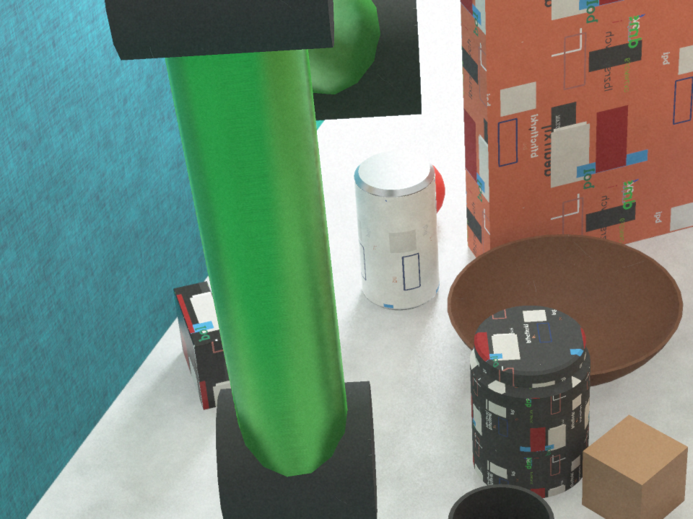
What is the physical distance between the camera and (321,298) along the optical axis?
89.1 centimetres

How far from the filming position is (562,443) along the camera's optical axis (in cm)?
124.2

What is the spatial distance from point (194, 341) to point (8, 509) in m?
0.43

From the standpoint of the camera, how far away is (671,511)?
1.25 meters

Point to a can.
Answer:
[397, 229]

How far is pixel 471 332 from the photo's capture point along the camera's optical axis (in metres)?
1.40

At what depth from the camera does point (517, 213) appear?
4.802 ft

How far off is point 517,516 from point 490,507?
20 millimetres

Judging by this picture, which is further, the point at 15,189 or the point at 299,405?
the point at 15,189

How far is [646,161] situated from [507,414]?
34.7 centimetres

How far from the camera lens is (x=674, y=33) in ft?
4.64

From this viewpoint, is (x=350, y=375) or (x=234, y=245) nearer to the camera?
(x=234, y=245)

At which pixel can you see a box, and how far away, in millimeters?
(201, 341), 1346 millimeters

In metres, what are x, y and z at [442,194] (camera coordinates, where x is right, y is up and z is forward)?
(0.085, 0.058, 1.547)

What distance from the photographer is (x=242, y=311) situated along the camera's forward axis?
2.889 ft

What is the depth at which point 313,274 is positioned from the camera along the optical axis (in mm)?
870

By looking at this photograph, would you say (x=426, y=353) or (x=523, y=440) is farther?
(x=426, y=353)

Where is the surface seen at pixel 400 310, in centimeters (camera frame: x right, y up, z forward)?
(4.5, -4.3, 146.8)

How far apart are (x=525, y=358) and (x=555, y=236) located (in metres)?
0.26
